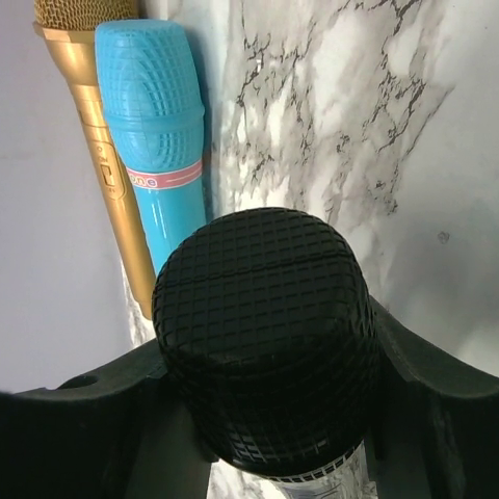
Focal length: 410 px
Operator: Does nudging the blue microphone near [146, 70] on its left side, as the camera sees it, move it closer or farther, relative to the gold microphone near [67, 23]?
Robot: Farther
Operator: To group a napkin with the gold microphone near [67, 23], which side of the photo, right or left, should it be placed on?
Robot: Left
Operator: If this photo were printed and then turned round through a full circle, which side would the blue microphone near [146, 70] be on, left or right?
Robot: Left
